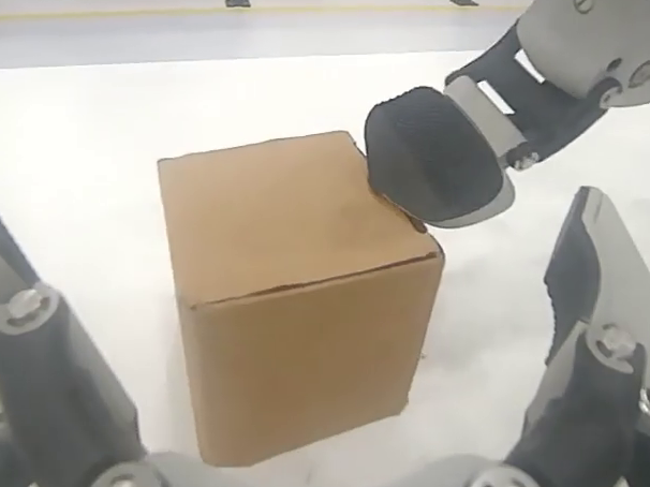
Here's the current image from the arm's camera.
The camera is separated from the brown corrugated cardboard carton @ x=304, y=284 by 0.143 m.
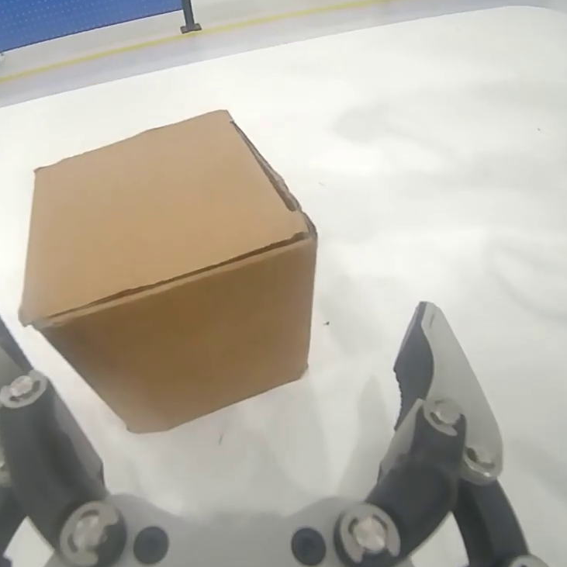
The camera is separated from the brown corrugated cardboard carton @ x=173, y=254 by 0.099 m.
